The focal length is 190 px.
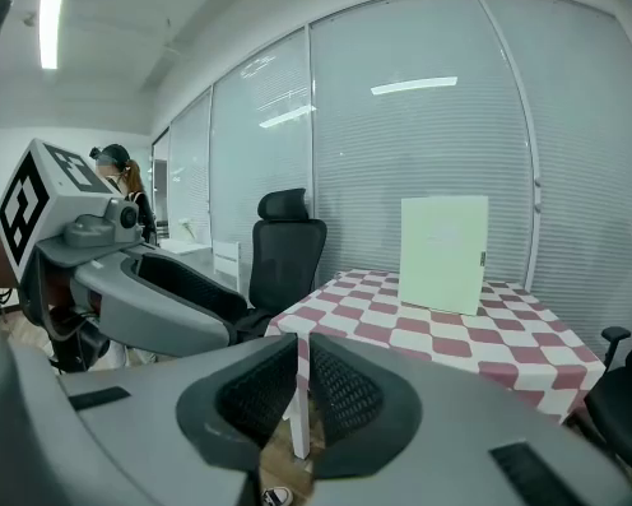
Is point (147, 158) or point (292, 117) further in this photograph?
point (147, 158)

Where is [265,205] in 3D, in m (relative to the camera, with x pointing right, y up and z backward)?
(-0.301, 0.282, -1.101)

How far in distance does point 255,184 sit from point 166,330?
137.1 cm

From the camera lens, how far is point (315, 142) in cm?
101.6

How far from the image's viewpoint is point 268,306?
3.606ft

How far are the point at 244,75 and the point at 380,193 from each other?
1.52 meters

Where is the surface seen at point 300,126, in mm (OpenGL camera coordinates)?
(-89, 772, -1031)

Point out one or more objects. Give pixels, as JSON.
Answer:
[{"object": "glass wall", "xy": [428, 140]}]

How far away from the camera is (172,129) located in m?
1.88

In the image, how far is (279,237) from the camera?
109.5 centimetres

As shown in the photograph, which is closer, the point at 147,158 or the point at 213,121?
the point at 213,121

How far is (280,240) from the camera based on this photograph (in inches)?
42.92

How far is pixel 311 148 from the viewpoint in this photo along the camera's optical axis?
101.6 centimetres

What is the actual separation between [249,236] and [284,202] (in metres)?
0.53

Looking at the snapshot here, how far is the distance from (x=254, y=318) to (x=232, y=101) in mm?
1718

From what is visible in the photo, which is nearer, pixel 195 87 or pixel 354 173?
pixel 354 173

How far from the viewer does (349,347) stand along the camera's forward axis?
9.3 centimetres

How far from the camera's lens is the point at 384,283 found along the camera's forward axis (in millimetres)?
782
